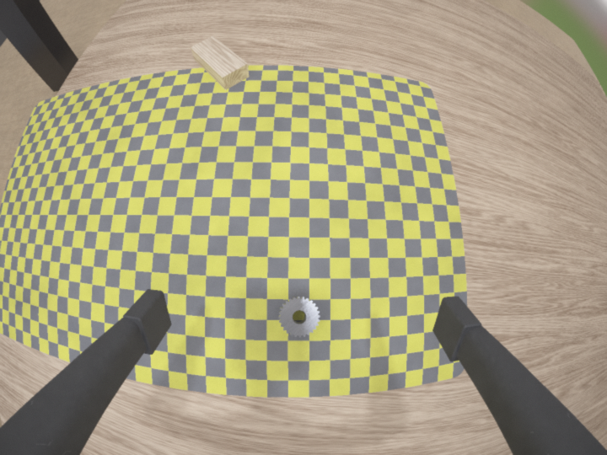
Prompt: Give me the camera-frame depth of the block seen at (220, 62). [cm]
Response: 25.2 cm

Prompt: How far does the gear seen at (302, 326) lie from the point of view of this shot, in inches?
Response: 7.9 in

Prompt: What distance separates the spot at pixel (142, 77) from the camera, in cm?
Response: 26.7 cm

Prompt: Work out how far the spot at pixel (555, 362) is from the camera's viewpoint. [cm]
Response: 21.9 cm

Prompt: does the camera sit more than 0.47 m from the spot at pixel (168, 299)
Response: nope

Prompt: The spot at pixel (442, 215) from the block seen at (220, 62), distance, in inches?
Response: 11.1 in

